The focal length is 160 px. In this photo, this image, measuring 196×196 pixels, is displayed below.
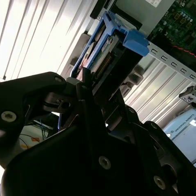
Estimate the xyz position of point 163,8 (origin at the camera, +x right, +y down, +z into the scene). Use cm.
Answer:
(10.1, -13.9, 25.7)

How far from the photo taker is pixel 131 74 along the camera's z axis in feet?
1.50

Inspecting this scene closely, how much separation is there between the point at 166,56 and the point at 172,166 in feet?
0.73

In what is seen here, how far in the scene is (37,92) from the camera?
90 millimetres

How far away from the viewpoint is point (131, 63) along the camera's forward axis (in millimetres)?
132

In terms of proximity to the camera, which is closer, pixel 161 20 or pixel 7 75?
pixel 161 20

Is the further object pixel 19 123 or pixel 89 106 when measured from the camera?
pixel 89 106

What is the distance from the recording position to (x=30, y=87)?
8.8 cm

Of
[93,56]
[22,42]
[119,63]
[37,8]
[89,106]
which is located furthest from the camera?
[22,42]

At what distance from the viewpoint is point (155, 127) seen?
0.401 ft

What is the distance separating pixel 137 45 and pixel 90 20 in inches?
12.95

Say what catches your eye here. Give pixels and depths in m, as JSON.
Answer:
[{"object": "disk", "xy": [98, 55], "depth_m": 0.161}]

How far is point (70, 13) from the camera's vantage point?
0.40 meters

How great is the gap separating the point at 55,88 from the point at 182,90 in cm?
49.7

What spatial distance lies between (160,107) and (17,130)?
53.6cm

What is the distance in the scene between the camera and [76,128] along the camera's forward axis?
8.5cm

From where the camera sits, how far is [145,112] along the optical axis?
21.82 inches

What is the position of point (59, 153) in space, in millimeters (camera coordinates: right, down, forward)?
(-16, 24, 67)
